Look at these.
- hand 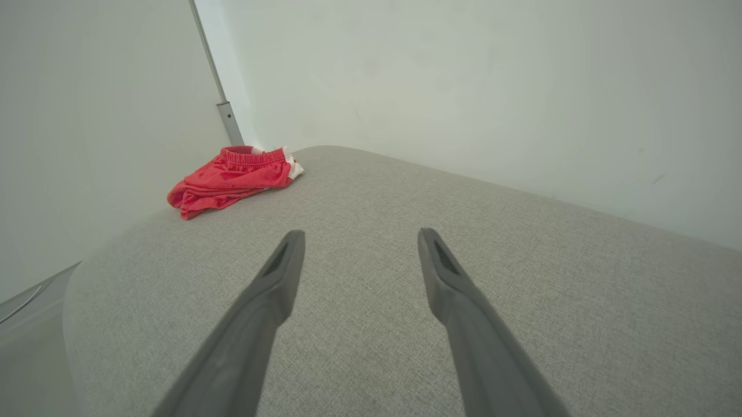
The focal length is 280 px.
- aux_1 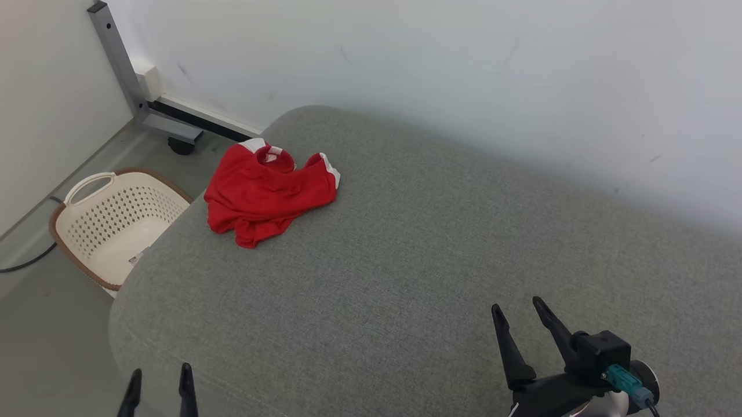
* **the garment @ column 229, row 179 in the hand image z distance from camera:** 41cm.
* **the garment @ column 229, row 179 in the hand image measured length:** 20cm.
